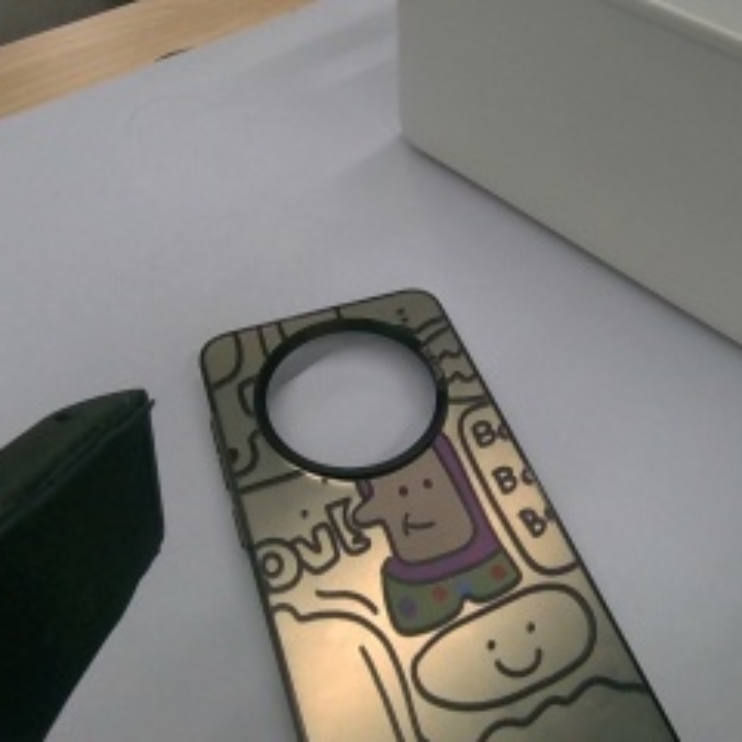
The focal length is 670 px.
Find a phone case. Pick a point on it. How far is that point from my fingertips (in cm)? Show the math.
Where the fingertips would meet: pixel (472, 415), depth: about 11.4 cm
Phone case: pixel (443, 629), depth: about 16.0 cm
Forward = object depth - fingertip depth = 16.0 - 11.4 = 4.6 cm
Right of the fingertips: about -0.3 cm
Down from the fingertips: about 5.4 cm
Distance = sqrt(forward^2 + right^2 + down^2) = sqrt(4.6^2 + (-0.3)^2 + 5.4^2) = 7.1 cm
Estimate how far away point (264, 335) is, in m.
0.21
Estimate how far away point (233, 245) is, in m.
0.25
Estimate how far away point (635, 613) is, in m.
0.17
